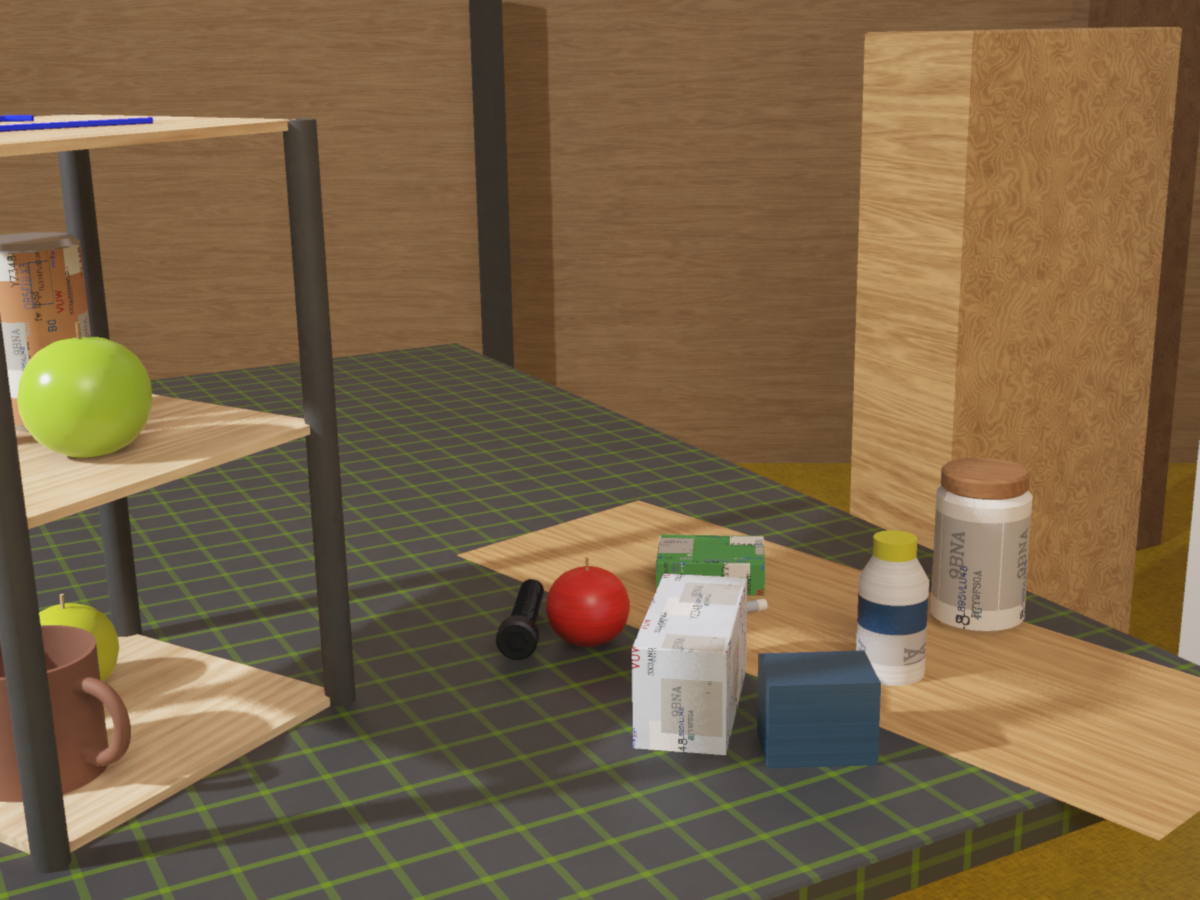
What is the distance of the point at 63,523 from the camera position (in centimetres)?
141.1

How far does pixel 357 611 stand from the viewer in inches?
46.58

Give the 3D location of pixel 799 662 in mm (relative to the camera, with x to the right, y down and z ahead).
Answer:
(127, 136, 938)

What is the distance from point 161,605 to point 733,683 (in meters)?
0.51

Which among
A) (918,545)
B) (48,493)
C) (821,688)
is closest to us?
(48,493)

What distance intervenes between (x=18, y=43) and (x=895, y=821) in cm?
404.6

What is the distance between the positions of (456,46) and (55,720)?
11.467 feet

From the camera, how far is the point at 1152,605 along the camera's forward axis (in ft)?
10.76

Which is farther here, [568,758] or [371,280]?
[371,280]

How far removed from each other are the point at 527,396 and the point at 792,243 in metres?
2.49

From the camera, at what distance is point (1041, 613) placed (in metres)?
1.16

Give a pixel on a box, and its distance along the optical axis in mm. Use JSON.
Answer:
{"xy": [690, 664], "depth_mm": 924}

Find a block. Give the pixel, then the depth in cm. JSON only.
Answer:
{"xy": [818, 709], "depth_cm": 91.0}

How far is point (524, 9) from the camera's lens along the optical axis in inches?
160.90

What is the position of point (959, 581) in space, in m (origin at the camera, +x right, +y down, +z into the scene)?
(0.270, 0.099, 1.106)

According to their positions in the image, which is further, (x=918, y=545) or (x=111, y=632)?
(x=918, y=545)

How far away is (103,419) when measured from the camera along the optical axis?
86.6 centimetres

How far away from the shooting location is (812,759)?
0.92 meters

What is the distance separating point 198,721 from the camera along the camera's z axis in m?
0.98
